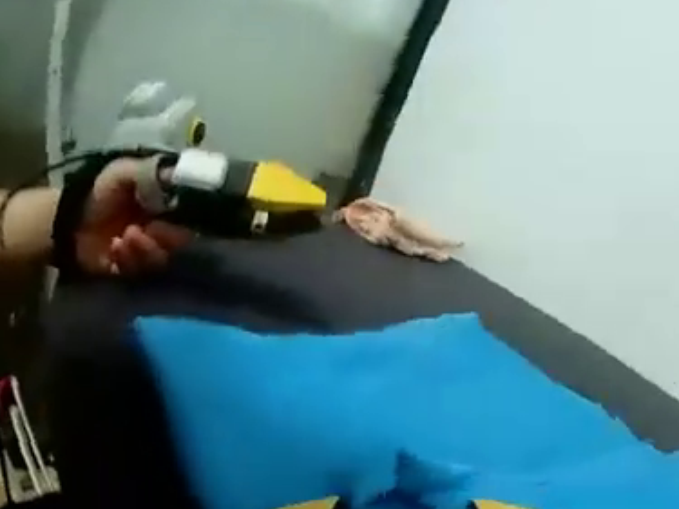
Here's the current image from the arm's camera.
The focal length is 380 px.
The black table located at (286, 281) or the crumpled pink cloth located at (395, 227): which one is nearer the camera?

the black table

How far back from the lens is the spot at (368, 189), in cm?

103.8 centimetres

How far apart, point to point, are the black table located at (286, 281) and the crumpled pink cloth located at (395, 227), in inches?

12.8 inches

